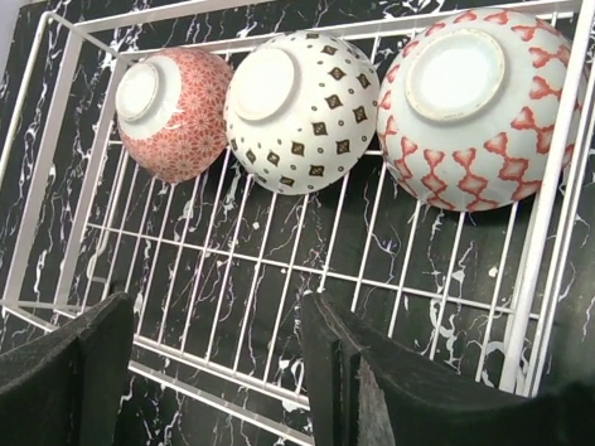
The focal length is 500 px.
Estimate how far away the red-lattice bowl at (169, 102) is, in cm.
39.4
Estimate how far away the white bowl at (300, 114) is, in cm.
32.5
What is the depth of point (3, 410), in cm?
6.6
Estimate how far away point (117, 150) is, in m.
0.547
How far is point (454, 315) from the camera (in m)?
0.325
